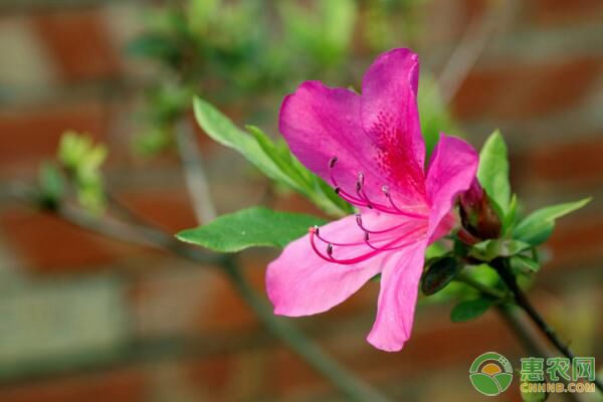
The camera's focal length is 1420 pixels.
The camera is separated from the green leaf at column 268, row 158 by 12 in.
